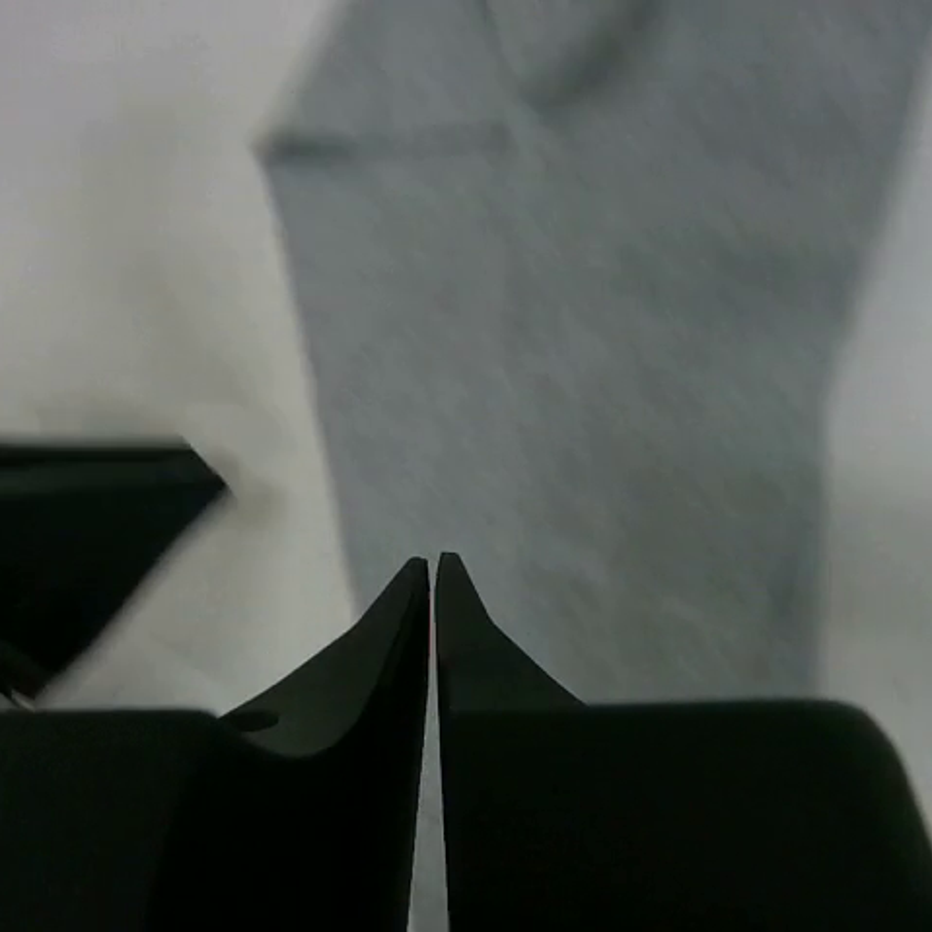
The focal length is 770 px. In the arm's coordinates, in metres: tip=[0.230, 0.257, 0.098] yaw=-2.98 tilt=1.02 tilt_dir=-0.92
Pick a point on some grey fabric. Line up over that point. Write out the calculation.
Grey fabric: pixel (578, 277)
Going straight down, the gripper lands at: (624, 534)
Gap right in the picture ≈ -0.011 m
Gap up in the picture ≈ 0.074 m
Picture right, in the arm's axes = (cos(yaw), sin(yaw)) = (cos(-2.98), sin(-2.98)) = (-0.987, -0.161)
Picture up, in the arm's axes = (-sin(yaw), cos(yaw)) = (0.161, -0.987)
Move = gap right * picture right + gap up * picture up = -0.011 * (-0.987, -0.161) + 0.074 * (0.161, -0.987) = (0.023, -0.071) m
Target = tip + move = (0.230, 0.257) + (0.023, -0.071) = (0.253, 0.186) m
Distance to move = sqrt(0.023^2 + (-0.071)^2) = 0.075 m
Lined up before the move (within 0.02 m)? 0.075 >= 0.02, so no
